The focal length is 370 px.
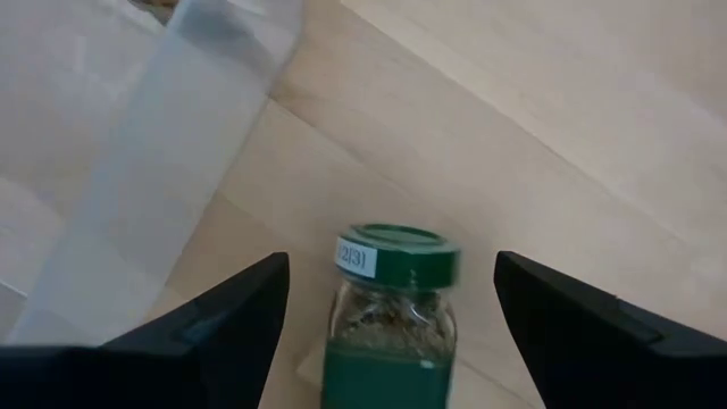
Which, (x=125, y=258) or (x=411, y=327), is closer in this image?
(x=411, y=327)

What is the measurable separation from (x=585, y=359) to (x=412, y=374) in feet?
0.193

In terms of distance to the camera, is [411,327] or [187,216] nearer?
[411,327]

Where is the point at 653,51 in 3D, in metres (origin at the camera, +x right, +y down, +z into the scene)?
(0.119, -0.063, 0.149)

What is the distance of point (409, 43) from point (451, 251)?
9.0 centimetres

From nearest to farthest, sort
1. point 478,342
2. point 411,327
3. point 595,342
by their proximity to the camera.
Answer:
point 595,342 < point 411,327 < point 478,342

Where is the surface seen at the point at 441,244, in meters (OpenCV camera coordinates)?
(0.029, 0.015, 0.135)

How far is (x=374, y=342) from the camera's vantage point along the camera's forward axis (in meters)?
0.119

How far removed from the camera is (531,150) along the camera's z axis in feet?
0.507

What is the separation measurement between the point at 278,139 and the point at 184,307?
0.104 meters

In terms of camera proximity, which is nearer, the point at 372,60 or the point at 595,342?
the point at 595,342

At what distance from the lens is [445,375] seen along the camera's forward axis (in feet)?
0.400

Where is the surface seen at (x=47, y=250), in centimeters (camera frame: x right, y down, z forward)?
(-14.9, 2.2, 17.2)

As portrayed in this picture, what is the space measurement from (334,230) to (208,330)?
103mm

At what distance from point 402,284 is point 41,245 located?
0.569ft

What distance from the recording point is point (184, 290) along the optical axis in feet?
0.556

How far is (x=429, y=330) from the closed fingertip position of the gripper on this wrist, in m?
0.028

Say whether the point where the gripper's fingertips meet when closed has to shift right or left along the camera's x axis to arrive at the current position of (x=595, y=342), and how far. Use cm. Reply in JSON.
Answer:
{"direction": "right", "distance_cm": 3.5}

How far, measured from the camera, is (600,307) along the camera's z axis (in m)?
0.071

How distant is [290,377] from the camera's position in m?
0.167

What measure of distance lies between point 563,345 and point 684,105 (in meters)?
0.133

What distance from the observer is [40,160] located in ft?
0.558

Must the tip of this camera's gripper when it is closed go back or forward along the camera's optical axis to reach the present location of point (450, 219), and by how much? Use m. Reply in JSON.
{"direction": "forward", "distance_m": 0.049}

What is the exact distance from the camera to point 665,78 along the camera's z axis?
0.150m

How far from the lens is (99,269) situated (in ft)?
0.563

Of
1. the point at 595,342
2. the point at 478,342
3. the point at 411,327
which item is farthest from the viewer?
the point at 478,342

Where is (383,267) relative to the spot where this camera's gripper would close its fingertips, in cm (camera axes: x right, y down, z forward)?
(-0.4, 0.1, 0.7)
